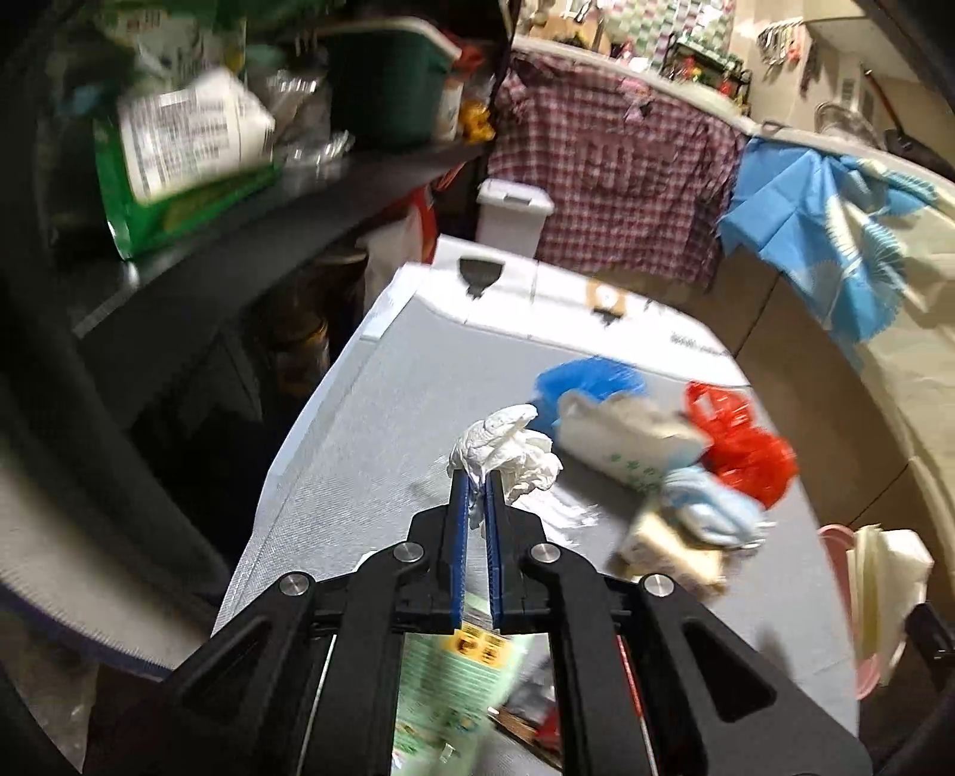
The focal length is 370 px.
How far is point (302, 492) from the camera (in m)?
0.180
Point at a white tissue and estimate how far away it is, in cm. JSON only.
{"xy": [499, 443], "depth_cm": 12.3}
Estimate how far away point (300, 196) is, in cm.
16.0
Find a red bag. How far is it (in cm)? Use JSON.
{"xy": [751, 459], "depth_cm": 21.6}
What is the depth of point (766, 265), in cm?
72.6
